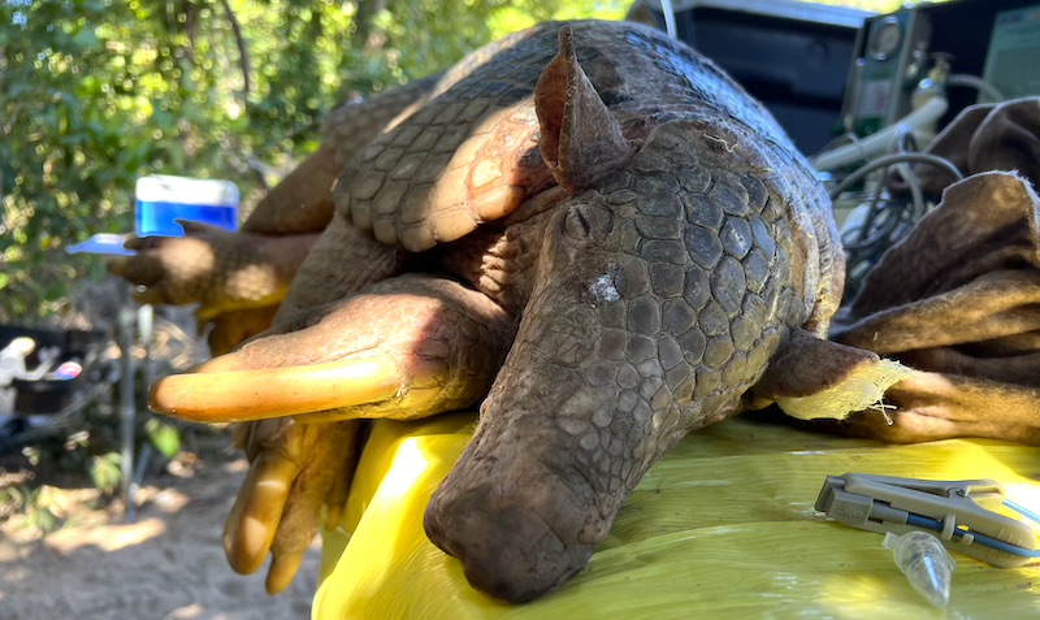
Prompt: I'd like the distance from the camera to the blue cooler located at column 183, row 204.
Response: ~2587mm

